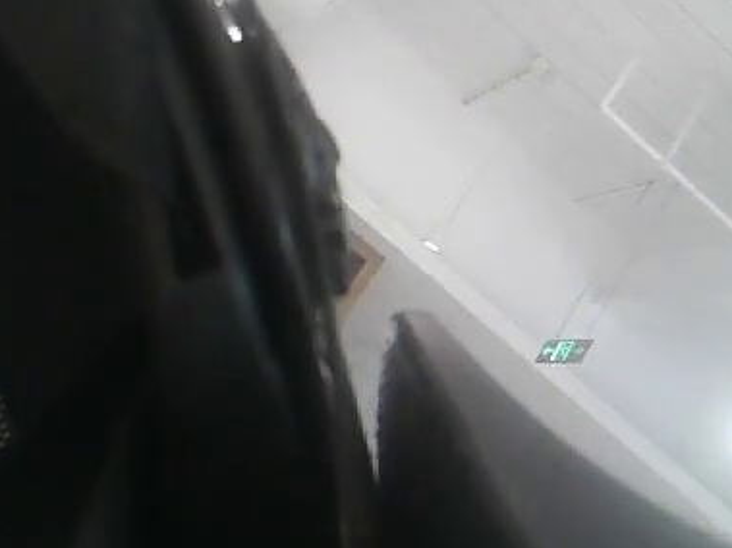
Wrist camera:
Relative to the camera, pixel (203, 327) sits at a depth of 0.106 meters.
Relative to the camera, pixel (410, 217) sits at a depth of 5.359 meters.
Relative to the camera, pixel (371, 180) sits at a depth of 5.333 meters.
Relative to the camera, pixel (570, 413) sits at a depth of 5.643 meters.
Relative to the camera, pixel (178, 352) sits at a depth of 0.104 meters.
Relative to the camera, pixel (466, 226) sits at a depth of 5.437 meters.
